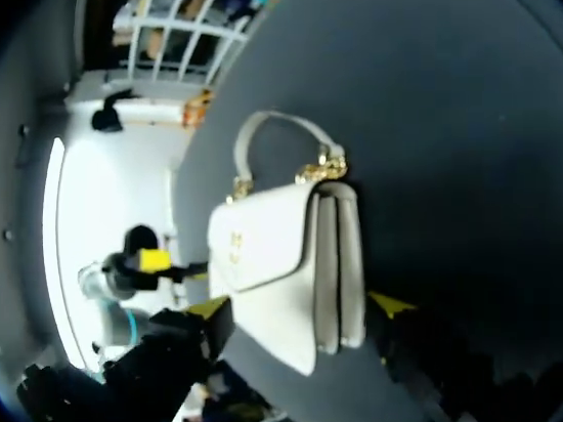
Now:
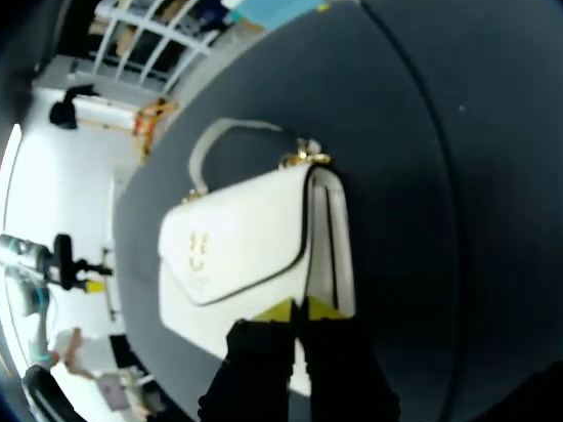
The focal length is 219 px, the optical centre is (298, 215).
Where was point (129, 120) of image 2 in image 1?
[176, 114]
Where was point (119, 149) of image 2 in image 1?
[170, 141]
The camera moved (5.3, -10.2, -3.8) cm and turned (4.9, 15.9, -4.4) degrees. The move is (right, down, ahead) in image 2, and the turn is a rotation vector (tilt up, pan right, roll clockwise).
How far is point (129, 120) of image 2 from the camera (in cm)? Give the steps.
In image 1: (176, 114)
Lens distortion: too large to triangulate
Depth ≈ 230.3 cm
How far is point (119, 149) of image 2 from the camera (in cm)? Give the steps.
In image 1: (170, 141)
Lens distortion: too large to triangulate
Depth ≈ 217.0 cm
